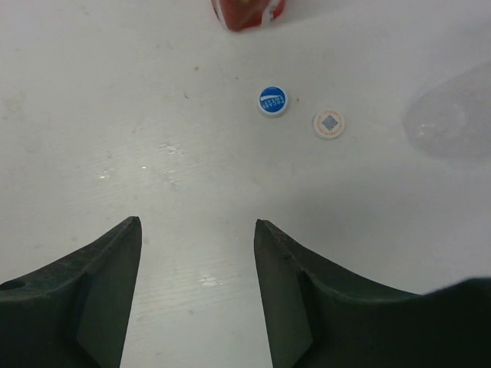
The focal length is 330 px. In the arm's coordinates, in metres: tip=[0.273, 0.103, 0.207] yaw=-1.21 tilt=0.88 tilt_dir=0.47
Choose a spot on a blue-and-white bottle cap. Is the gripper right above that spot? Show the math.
Blue-and-white bottle cap: pixel (271, 100)
Going straight down, the gripper lands at: (224, 201)
Offset right in the image ≈ 0.047 m
Offset up in the image ≈ 0.098 m
Image right, in the arm's axes = (cos(yaw), sin(yaw)) = (cos(-1.21), sin(-1.21)) = (0.353, -0.936)
Image up, in the arm's axes = (-sin(yaw), cos(yaw)) = (0.936, 0.353)
Move = offset right × image right + offset up × image up = 0.047 × (0.353, -0.936) + 0.098 × (0.936, 0.353) = (0.108, -0.009) m
Target = tip + move = (0.273, 0.103) + (0.108, -0.009) = (0.381, 0.094) m
Distance to move = √(0.108² + (-0.009)²) = 0.108 m
Lined up (within 0.02 m)? 0.108 ≥ 0.02, so no
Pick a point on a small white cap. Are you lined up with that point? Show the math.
Small white cap: pixel (328, 123)
Going straight down, the gripper lands at: (224, 201)
Offset right in the image ≈ 0.100 m
Offset up in the image ≈ 0.076 m
Image right, in the arm's axes = (cos(yaw), sin(yaw)) = (cos(-1.21), sin(-1.21)) = (0.353, -0.936)
Image up, in the arm's axes = (-sin(yaw), cos(yaw)) = (0.936, 0.353)
Move = offset right × image right + offset up × image up = 0.100 × (0.353, -0.936) + 0.076 × (0.936, 0.353) = (0.106, -0.067) m
Target = tip + move = (0.273, 0.103) + (0.106, -0.067) = (0.379, 0.036) m
Distance to move = √(0.106² + (-0.067)²) = 0.125 m
Lined up (within 0.02 m)? 0.125 ≥ 0.02, so no
